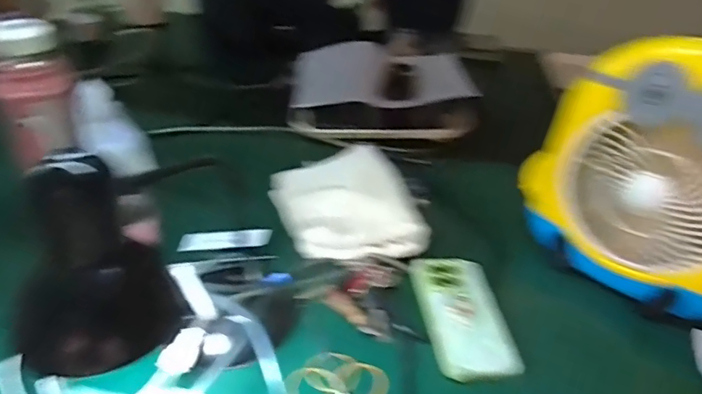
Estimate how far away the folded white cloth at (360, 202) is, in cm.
69.5
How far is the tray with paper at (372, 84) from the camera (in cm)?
95.0
